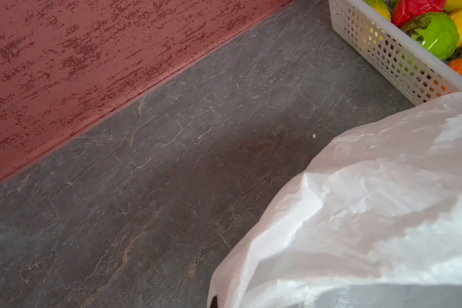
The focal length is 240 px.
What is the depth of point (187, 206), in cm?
38.2
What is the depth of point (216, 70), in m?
0.485
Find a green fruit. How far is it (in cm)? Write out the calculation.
Pixel: (431, 29)
Edge pixels: (416, 16), (455, 46)
Size in the image = sqrt((455 - 416)^2 + (46 - 16)^2) = 49 px
Physical size: about 6.5 cm
Distance from the camera = focal length * physical size / size in the image = 240 * 6.5 / 49 = 31.8 cm
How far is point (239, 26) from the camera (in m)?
0.522
